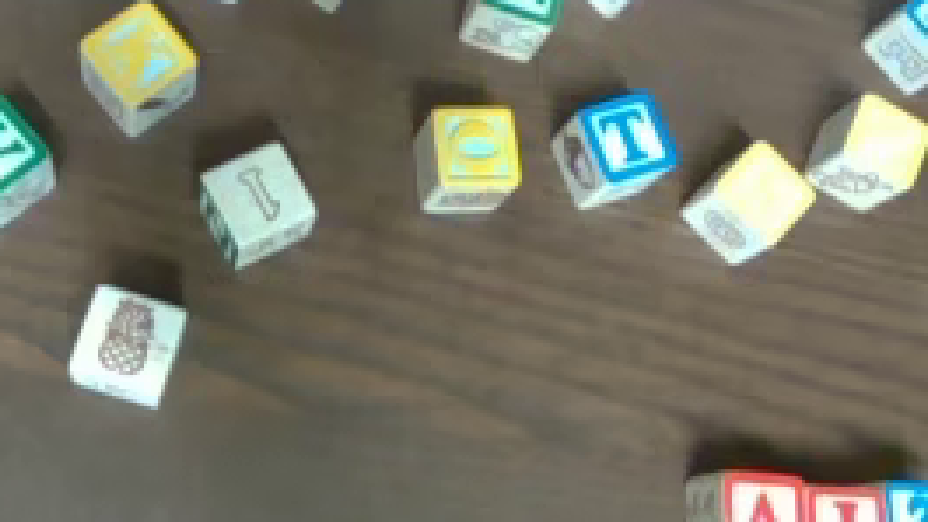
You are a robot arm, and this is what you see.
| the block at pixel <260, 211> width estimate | 33 mm |
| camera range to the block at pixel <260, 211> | 382 mm |
